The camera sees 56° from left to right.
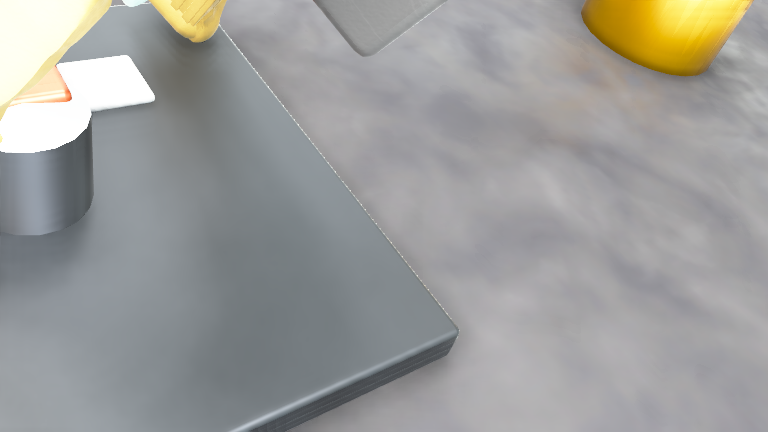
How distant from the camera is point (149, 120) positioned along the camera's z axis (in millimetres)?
207

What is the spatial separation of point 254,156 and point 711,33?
0.231m

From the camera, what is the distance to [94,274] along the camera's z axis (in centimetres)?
16.6

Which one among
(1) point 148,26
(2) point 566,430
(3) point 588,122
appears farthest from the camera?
(3) point 588,122

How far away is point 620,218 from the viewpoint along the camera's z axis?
0.828 ft

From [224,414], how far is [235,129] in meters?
0.094

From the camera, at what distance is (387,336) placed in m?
0.175

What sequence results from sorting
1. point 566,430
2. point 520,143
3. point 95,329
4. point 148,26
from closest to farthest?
1. point 95,329
2. point 566,430
3. point 148,26
4. point 520,143

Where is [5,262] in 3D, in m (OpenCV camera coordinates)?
(-0.086, 0.011, 0.162)

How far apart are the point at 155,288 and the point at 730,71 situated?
1.023ft

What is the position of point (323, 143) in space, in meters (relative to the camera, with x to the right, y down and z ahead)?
(-0.020, -0.024, 0.239)

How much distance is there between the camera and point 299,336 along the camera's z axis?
169 millimetres

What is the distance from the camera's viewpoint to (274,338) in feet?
0.546

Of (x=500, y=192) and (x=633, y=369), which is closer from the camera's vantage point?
(x=633, y=369)

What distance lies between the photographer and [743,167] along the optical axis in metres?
0.298

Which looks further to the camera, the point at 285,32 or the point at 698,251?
the point at 285,32

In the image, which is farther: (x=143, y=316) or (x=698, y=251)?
(x=698, y=251)

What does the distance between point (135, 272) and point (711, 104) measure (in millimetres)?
272

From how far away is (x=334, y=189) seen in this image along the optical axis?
20.7 cm

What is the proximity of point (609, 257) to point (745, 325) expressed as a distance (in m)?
0.047

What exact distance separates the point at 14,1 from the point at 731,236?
241 mm

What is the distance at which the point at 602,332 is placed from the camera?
8.33 inches

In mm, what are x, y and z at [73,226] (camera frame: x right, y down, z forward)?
(-75, 3, 174)
